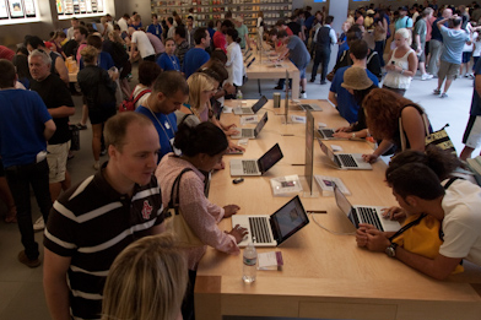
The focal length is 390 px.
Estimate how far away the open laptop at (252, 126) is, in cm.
405.5
